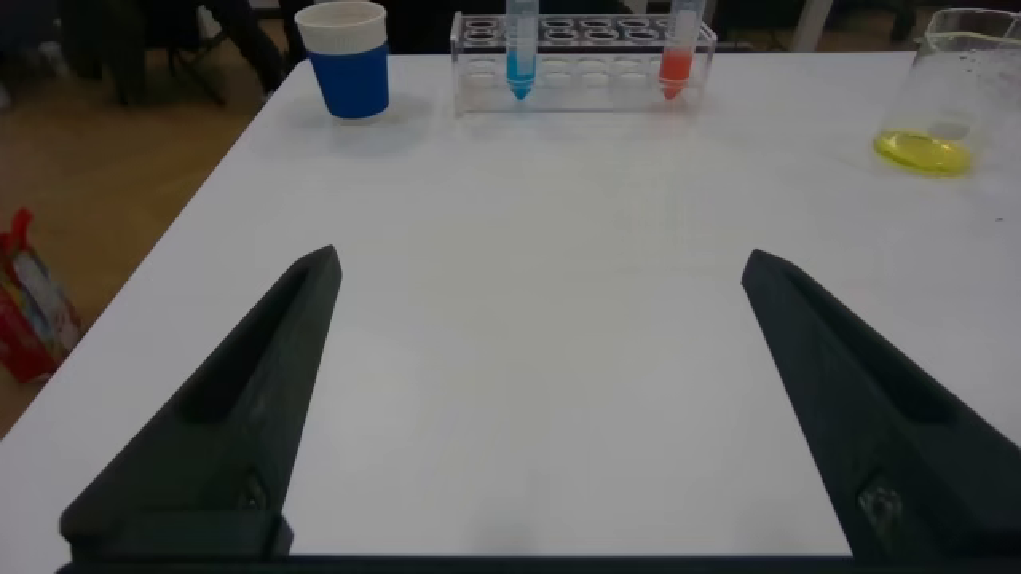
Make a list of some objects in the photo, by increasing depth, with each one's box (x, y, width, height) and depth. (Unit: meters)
glass beaker: [873, 10, 148, 165]; 0.368 m
blue and white cup: [295, 2, 94, 118]; 0.426 m
plastic test tube: [659, 0, 46, 100]; 0.455 m
plastic test tube: [506, 0, 33, 100]; 0.468 m
clear test tube rack: [450, 13, 266, 103]; 0.485 m

